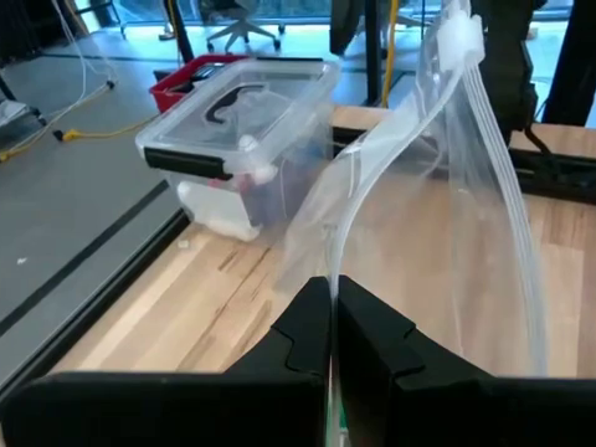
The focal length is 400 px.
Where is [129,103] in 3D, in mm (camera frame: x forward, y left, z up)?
(3421, 1461, 1038)

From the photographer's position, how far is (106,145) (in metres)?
2.870

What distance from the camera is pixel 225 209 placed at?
540 mm

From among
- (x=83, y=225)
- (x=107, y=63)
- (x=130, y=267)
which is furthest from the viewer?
(x=107, y=63)

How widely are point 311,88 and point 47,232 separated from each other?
2.128m

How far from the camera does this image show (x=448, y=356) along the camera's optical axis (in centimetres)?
6.4

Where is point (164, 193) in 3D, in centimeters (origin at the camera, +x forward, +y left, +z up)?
(230.0, 77.5, 17.5)

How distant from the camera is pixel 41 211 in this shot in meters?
2.305

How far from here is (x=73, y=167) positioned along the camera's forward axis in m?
2.696

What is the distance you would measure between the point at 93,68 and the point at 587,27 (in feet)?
14.984

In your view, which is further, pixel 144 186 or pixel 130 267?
pixel 144 186

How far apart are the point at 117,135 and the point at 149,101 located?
56.8cm

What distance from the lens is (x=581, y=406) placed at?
34 mm

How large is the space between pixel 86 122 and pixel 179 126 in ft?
10.617

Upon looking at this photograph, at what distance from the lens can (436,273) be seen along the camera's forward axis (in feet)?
1.610

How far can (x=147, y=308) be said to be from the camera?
1.695 feet

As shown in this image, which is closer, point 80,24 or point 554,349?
point 554,349

